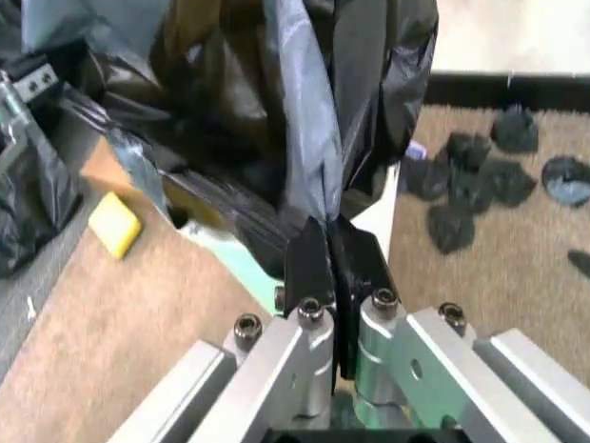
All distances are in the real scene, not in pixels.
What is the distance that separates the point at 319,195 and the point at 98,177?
0.666 metres

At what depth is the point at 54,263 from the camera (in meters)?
0.636

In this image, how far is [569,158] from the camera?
44.9 cm

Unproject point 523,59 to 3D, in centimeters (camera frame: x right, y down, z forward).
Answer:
(33.9, -18.0, 45.7)

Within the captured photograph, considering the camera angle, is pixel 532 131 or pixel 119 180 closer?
pixel 532 131

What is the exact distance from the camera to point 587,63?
1.423 ft

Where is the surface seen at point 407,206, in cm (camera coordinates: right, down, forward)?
(17.7, -1.8, 48.8)

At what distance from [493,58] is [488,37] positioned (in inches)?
1.16

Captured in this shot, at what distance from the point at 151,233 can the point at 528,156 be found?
0.660 metres

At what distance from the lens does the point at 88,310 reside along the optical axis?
56.4cm

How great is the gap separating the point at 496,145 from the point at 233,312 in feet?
1.520

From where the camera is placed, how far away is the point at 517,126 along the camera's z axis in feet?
1.600

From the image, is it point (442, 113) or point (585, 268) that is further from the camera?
point (442, 113)

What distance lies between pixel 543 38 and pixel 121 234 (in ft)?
2.402

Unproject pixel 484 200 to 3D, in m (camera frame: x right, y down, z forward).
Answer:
(0.280, -0.023, 0.456)

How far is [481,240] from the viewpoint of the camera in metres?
0.436

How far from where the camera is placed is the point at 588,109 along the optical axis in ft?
1.537

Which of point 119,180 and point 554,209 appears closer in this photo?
point 554,209

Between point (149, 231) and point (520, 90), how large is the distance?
0.678m

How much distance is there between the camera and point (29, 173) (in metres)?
0.647

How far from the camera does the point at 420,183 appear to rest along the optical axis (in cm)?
49.6
